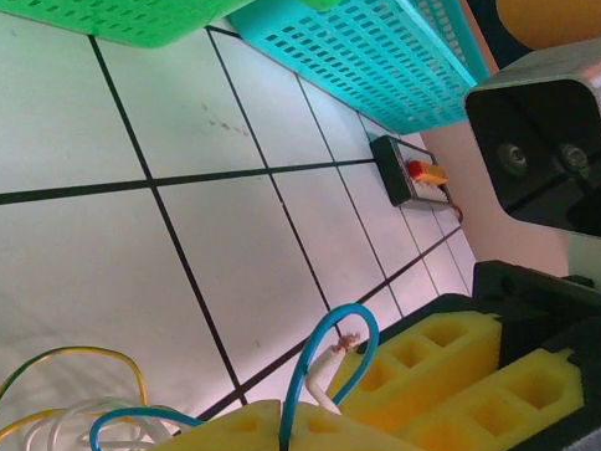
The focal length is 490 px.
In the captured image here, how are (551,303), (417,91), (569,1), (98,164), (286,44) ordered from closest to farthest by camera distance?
(551,303)
(98,164)
(286,44)
(417,91)
(569,1)

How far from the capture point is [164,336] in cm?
18.9

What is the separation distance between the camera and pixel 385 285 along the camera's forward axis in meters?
0.380

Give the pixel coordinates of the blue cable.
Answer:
(306, 358)

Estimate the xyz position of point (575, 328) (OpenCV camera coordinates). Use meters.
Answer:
(0.067, 0.025, 0.123)

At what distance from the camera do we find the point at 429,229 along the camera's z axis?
0.524 meters

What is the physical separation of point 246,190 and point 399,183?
0.222 meters

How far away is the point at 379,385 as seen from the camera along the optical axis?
0.420ft

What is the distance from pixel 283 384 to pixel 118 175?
12.4 cm

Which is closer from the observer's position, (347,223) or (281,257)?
(281,257)

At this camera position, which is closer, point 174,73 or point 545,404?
point 545,404

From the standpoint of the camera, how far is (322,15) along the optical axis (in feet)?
1.026

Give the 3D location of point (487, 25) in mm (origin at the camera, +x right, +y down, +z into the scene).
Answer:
(242, -259, 662)

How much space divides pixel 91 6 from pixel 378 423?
0.180 meters

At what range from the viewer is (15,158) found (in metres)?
0.166

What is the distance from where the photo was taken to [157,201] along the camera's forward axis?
21.5 centimetres

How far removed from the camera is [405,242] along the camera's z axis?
1.486 ft

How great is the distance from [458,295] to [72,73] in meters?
0.175
